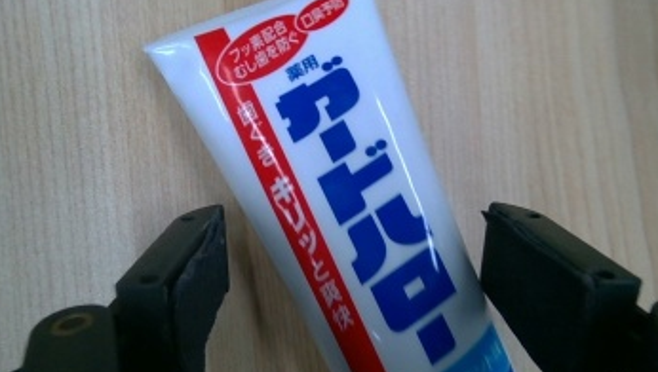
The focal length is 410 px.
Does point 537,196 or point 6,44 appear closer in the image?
point 6,44

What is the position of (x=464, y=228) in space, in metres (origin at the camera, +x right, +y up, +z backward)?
(0.042, -0.013, -0.129)

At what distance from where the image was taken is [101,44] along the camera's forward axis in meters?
0.11

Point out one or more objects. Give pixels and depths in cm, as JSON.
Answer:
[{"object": "toothpaste tube", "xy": [337, 209], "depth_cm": 9.2}]

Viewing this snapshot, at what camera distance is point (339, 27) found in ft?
0.34

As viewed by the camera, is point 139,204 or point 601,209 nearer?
point 139,204

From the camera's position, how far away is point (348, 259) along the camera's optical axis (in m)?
0.09

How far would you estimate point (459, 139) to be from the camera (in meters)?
0.13

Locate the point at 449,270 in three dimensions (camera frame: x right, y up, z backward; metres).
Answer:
(0.027, -0.019, -0.092)

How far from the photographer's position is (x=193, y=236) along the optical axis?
7.6 centimetres

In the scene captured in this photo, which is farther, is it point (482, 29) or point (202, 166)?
point (482, 29)

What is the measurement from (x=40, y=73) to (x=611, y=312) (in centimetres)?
13.4

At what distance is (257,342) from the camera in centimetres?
11.3

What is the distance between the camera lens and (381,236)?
3.60 inches

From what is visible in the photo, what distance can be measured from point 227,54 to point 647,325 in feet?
0.31

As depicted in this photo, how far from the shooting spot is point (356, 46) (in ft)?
0.34

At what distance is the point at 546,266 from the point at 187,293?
6.1 cm

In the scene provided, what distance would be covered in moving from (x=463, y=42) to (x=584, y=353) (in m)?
0.10
